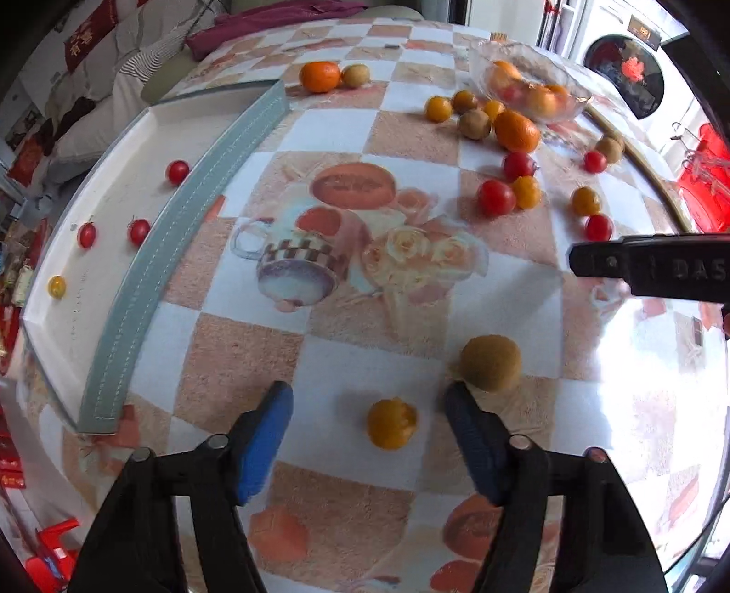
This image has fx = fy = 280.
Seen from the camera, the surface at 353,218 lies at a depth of 0.16 meters.
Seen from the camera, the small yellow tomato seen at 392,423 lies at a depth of 0.10 meters.
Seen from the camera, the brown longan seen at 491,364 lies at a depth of 0.10 meters.
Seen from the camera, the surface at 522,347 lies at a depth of 0.12 meters.
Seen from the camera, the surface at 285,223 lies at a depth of 0.16 meters.
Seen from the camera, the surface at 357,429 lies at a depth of 0.11 meters.
